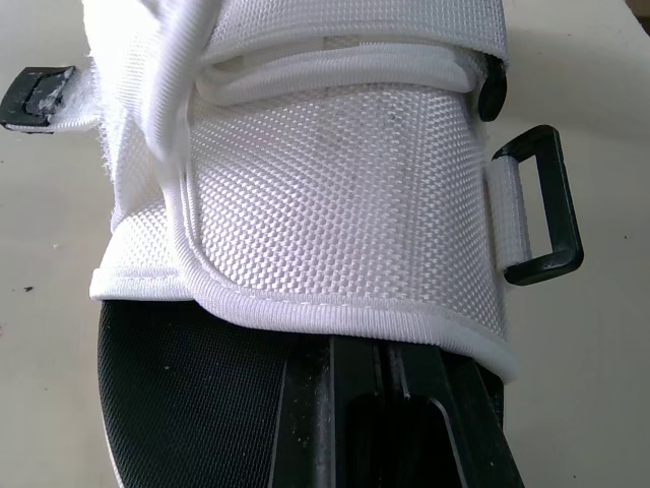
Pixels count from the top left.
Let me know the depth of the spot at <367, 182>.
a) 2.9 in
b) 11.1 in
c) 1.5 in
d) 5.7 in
a
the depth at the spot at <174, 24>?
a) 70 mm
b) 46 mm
a
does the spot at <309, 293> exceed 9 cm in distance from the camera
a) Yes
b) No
b
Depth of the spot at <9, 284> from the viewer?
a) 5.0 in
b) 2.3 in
a
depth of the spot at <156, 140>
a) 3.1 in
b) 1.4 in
a
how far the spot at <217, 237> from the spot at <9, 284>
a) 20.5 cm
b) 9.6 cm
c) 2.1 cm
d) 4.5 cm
b
